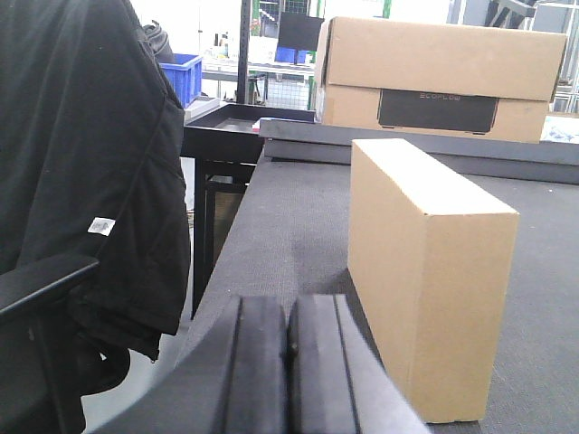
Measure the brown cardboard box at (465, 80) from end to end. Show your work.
True size ≈ 48.6 cm
Edges: (316, 69), (554, 88)
Apparent size = sqrt((554 - 316)^2 + (88 - 69)^2) = 239 px
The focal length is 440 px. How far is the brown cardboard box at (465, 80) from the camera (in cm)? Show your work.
Depth = focal length * true size / apparent size = 440 * 48.6 / 239 = 89.5 cm
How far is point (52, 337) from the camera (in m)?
0.682
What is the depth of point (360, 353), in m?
0.084
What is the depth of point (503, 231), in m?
0.258
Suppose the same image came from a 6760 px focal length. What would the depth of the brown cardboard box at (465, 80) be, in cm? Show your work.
Depth = focal length * true size / apparent size = 6760 * 48.6 / 239 = 1374.6 cm
